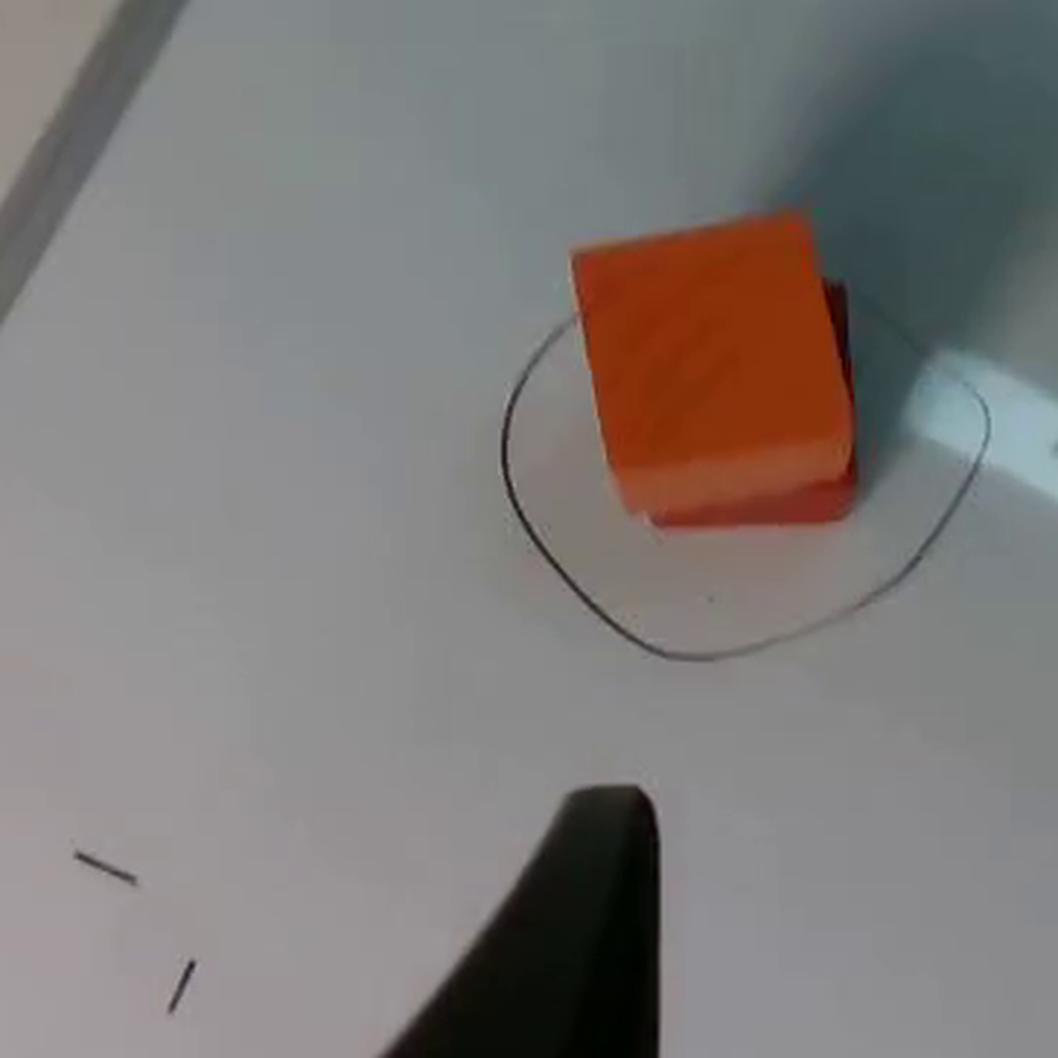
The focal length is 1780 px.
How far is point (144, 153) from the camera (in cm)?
48.2
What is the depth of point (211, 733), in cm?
44.2
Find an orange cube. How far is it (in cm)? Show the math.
Position in the image: (709, 333)
Endpoints: (595, 387), (836, 342)
Size in pixels = √((836 - 595)² + (387 - 342)²) = 245 px
Real size ≈ 4.9 cm
Depth = focal length · real size / size in pixels = 1780 · 4.9 / 245 = 35.6 cm
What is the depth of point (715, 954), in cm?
42.5
